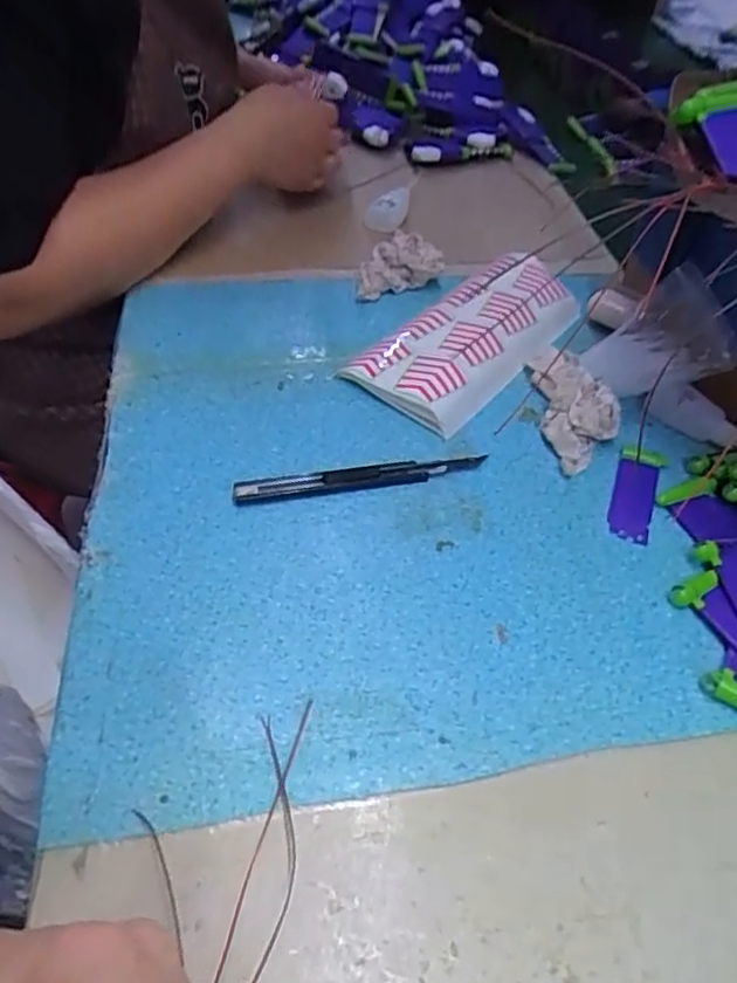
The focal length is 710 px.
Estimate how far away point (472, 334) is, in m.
0.55
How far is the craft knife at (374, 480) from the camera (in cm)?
45.8
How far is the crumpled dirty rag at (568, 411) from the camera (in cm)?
50.4
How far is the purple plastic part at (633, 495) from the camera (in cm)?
46.2
